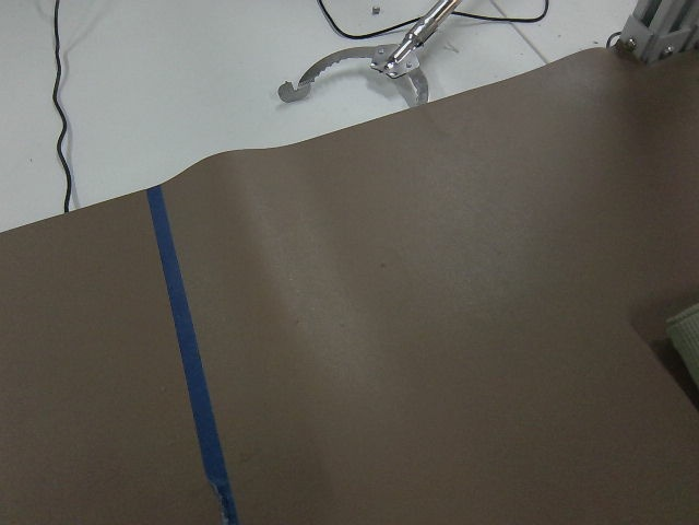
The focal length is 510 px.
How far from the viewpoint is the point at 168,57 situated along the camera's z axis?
1.906ft

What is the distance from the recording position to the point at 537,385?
10.41 inches

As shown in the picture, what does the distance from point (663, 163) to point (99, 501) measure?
0.39 m

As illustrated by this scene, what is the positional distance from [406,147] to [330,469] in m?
0.22

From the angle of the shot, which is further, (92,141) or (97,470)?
(92,141)

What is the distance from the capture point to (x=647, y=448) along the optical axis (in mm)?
246

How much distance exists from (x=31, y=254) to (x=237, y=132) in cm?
24.8

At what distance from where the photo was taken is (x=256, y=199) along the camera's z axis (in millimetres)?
335

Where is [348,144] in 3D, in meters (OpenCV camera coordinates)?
(-0.001, -0.085, 0.358)

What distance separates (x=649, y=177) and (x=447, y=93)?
254 millimetres

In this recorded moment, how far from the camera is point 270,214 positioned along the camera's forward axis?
32.9cm

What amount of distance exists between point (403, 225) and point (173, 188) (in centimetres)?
15.7

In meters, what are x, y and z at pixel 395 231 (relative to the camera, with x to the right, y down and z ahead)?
(0.029, -0.021, 0.319)

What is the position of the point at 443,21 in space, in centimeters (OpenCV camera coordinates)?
(10.3, -26.9, 56.0)

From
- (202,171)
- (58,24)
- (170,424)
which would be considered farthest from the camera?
(58,24)

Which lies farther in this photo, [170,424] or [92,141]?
[92,141]

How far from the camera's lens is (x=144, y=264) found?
0.32 m

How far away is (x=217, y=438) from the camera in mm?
259

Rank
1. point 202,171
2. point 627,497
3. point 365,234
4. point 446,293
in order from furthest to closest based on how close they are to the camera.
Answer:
point 202,171
point 365,234
point 446,293
point 627,497

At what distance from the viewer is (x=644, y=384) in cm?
26.2

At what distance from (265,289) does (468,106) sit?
20.1 centimetres

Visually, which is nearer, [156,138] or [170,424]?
[170,424]

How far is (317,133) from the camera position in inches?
20.12
